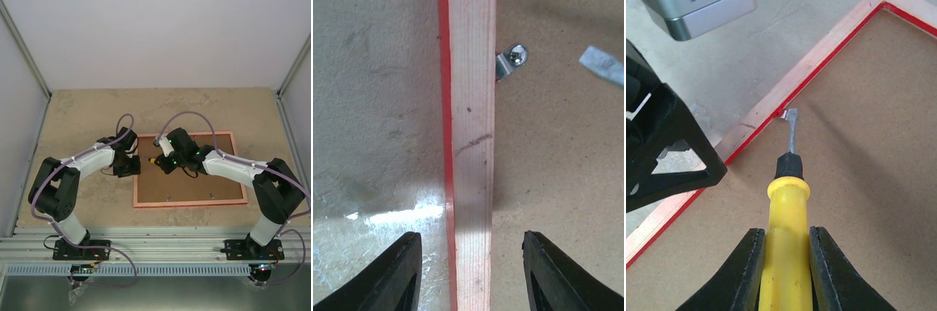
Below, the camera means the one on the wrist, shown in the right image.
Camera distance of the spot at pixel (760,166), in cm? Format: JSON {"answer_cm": 19.1}
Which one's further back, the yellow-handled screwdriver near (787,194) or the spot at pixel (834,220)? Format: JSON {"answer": "spot at pixel (834,220)"}
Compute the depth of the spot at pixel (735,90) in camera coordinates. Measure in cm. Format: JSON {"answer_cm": 22.7}
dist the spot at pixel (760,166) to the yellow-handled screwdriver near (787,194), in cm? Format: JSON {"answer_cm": 8.8}
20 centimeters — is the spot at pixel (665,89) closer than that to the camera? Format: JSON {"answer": true}
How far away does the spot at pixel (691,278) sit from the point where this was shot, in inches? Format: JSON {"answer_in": 7.1}
